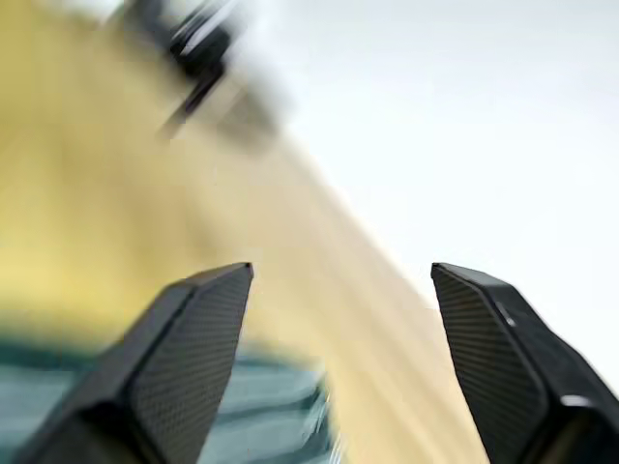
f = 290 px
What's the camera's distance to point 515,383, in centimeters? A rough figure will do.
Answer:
6 cm
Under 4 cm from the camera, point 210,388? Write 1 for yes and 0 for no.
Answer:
0
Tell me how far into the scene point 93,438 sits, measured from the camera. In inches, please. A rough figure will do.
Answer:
2 in
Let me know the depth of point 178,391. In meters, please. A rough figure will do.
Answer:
0.06 m
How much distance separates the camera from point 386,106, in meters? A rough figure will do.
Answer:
0.74 m
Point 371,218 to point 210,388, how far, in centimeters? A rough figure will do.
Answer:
69 cm
